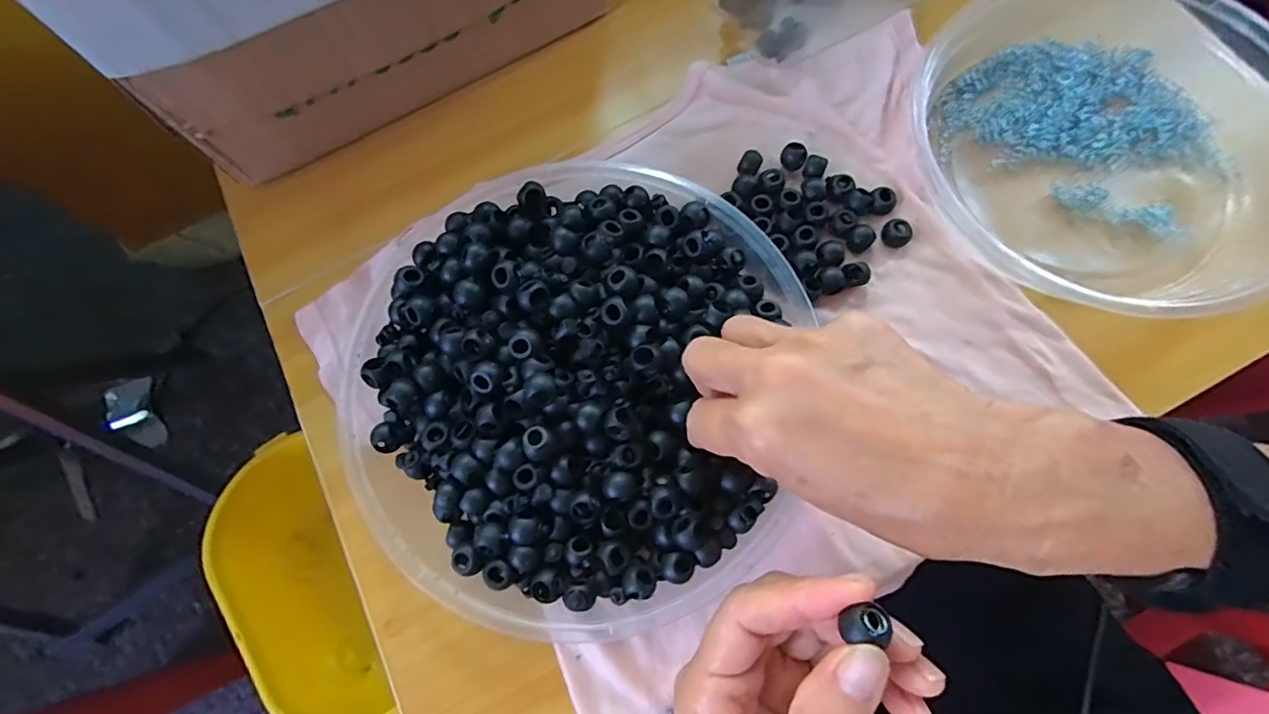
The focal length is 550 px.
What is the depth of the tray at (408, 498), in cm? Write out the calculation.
Edges: (324, 324), (816, 324)
True size ~ 25.1 cm
Apparent size = 816 - 324 = 492 px
Depth = focal length * true size / apparent size = 550 * 25.1 / 492 = 28.1 cm
